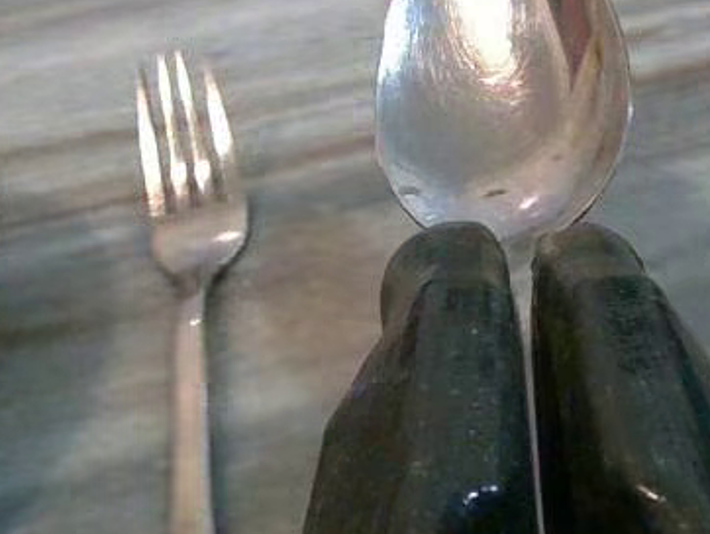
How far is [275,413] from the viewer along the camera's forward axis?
144mm

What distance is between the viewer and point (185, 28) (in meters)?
0.290

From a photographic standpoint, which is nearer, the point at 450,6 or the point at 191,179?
the point at 450,6

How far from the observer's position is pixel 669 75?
0.201 metres

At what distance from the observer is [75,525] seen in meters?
0.135

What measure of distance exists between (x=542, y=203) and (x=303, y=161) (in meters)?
0.091

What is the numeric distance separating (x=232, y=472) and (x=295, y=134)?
0.105 m

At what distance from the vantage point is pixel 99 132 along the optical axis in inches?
9.35

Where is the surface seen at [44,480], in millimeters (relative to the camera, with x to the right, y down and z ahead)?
(-52, 36, 144)

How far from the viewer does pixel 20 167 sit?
0.228 m

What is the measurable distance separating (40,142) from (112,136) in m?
0.022

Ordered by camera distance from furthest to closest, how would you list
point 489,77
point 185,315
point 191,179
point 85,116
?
point 85,116
point 191,179
point 185,315
point 489,77

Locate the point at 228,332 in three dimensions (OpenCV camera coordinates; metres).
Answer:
(-0.025, 0.013, 0.162)

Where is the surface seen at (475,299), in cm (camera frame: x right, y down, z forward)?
(1.2, 0.3, 7.9)

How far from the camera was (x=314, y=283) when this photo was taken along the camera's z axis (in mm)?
168

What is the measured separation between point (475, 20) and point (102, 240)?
0.353ft

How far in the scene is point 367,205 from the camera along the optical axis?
0.604 feet

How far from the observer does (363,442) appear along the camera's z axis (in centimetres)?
6.6

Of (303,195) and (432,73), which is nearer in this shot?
(432,73)

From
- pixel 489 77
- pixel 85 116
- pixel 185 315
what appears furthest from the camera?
pixel 85 116

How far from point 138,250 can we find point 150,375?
1.60 inches

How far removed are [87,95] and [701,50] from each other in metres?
0.187
